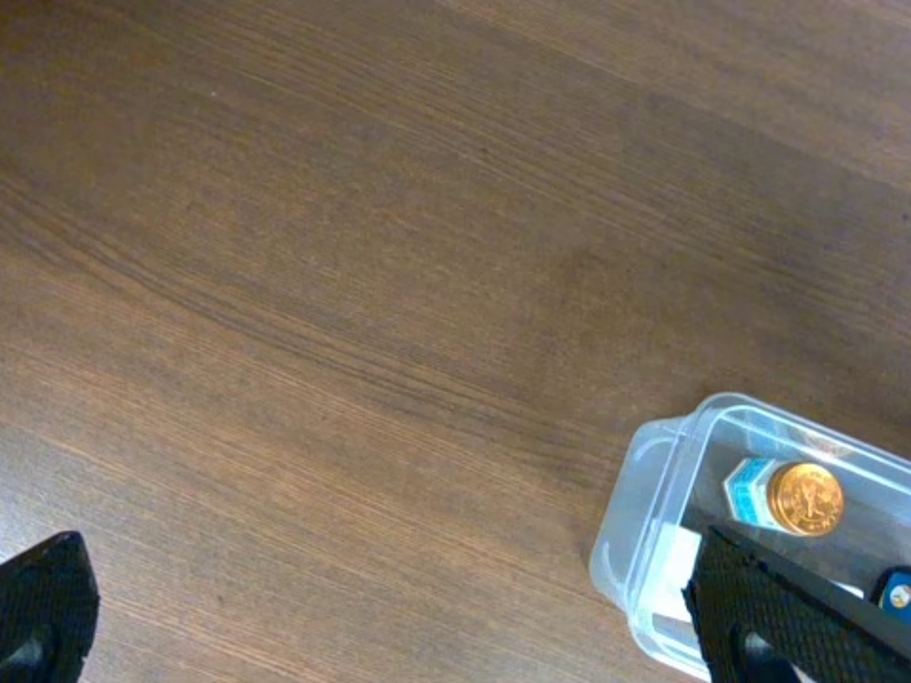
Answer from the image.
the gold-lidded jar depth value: 33.9 centimeters
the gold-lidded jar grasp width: 4.2 centimeters
